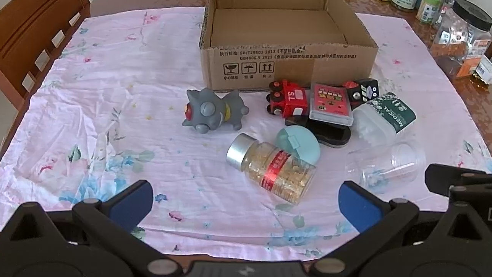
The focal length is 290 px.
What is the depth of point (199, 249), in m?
0.257
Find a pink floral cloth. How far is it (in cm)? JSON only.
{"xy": [101, 125], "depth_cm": 35.4}
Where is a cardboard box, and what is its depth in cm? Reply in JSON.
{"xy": [263, 33], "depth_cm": 49.3}
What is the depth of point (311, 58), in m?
0.372
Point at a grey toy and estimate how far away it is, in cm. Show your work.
Location: (207, 111)
Endpoints: (185, 108), (246, 114)
Apparent size = √((246 - 185)² + (114 - 108)²) = 61 px
Physical size ≈ 7.4 cm
Distance from the camera = focal length · physical size / apparent size = 290 · 7.4 / 61 = 35.2 cm
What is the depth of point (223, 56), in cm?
36.0
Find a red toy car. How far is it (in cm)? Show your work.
Location: (286, 99)
Endpoints: (267, 100), (306, 96)
Apparent size = √((306 - 267)² + (100 - 96)²) = 39 px
Physical size ≈ 5.2 cm
Distance from the camera = focal length · physical size / apparent size = 290 · 5.2 / 39 = 38.7 cm
